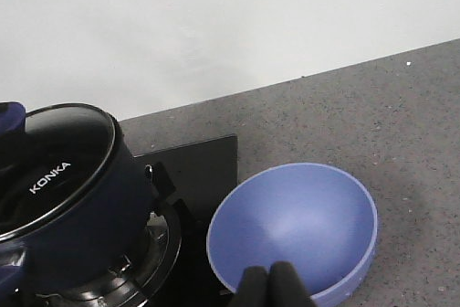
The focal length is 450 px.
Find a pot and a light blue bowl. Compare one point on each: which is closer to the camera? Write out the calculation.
Pot: at (66, 196), depth ≈ 35.7 cm
Light blue bowl: at (306, 215), depth ≈ 46.8 cm
Depths: 35.7 < 46.8
Closer: pot
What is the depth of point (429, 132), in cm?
52.5
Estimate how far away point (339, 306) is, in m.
0.400
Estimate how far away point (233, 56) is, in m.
0.645
